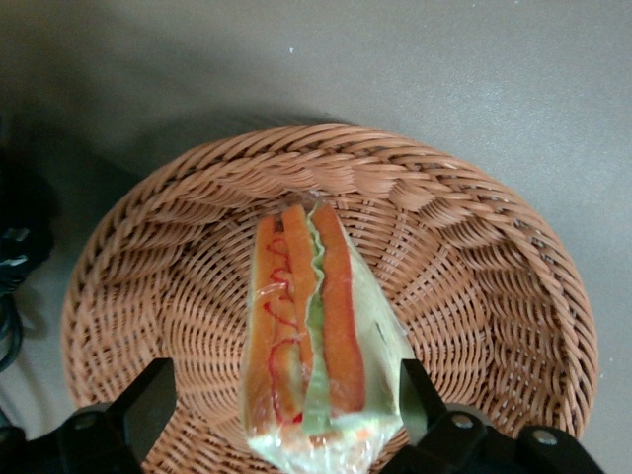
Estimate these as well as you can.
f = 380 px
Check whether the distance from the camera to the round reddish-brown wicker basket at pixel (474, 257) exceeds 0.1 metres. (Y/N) Y.
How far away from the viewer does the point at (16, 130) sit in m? 0.226 metres.
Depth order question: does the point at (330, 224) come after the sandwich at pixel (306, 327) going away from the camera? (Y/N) Y.
